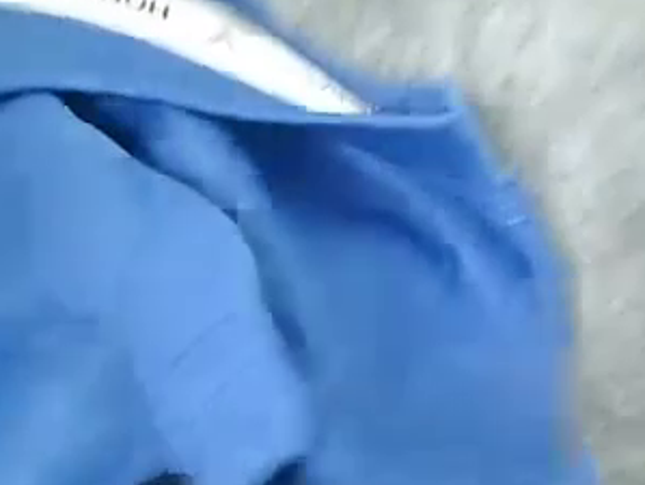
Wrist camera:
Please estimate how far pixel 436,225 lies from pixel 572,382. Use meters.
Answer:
0.052
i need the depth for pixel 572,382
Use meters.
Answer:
0.187
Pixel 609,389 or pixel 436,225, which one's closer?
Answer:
pixel 436,225
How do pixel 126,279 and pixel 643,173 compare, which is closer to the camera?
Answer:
pixel 126,279
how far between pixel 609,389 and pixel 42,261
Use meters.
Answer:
0.111
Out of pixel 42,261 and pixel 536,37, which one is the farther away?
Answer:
pixel 536,37
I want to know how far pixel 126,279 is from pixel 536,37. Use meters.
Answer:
0.088
